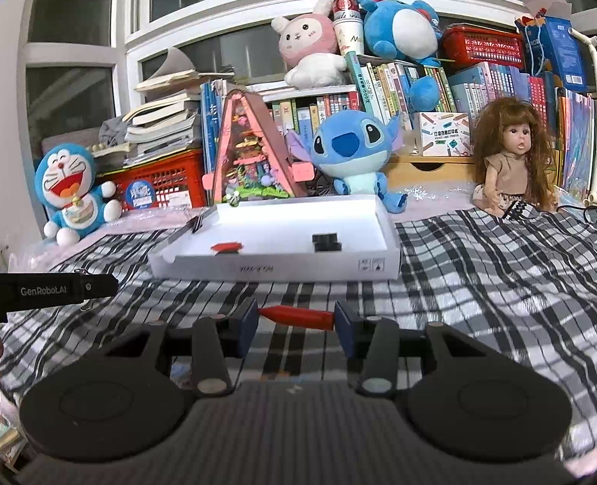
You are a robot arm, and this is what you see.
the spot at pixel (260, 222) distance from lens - 0.47 metres
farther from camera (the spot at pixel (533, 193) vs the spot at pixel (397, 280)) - the spot at pixel (533, 193)
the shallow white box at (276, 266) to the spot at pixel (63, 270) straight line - 0.38 metres
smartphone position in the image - not in this picture
